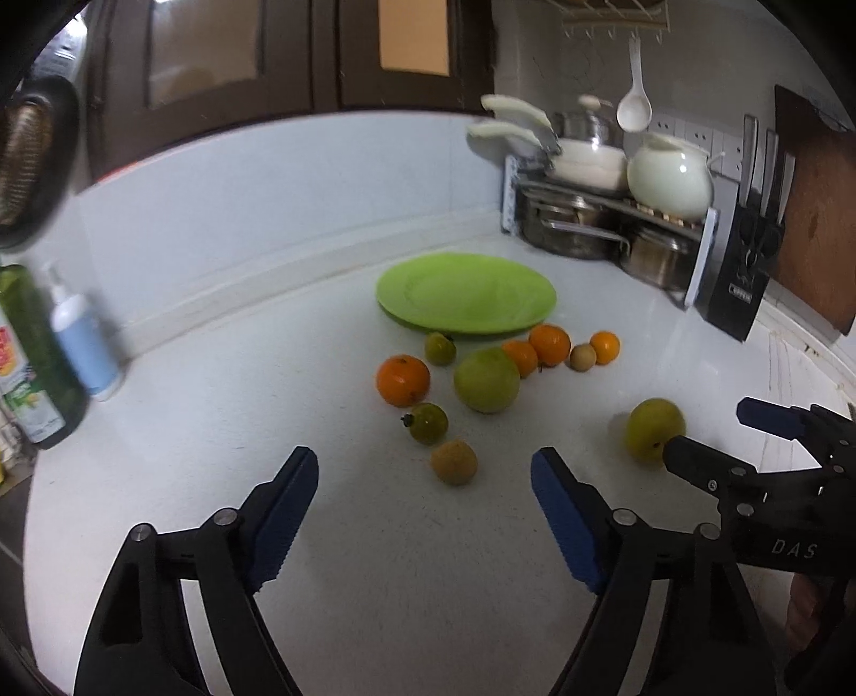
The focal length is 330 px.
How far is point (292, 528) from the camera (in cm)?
8.3
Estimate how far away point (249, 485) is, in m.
0.20
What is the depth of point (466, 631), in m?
0.13
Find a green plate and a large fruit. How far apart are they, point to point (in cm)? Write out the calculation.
Green plate: pixel (456, 293), depth ≈ 40.3 cm
Large fruit: pixel (486, 375), depth ≈ 23.0 cm
Offset across the image ≈ 9.6 cm
Depth offset = 40.3 − 23.0 = 17.3 cm
Distance = √(offset across the image² + depth offset²) = √(9.6² + 17.3²) = 19.8 cm
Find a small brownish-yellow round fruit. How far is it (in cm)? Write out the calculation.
Location: (453, 460)
Edge pixels: (435, 473), (475, 453)
Size in the image = √((475 − 435)² + (473 − 453)²) = 45 px
Real size ≈ 2.8 cm
Distance = focal length × real size ÷ size in the image = 330 × 2.8 ÷ 45 = 20.5 cm
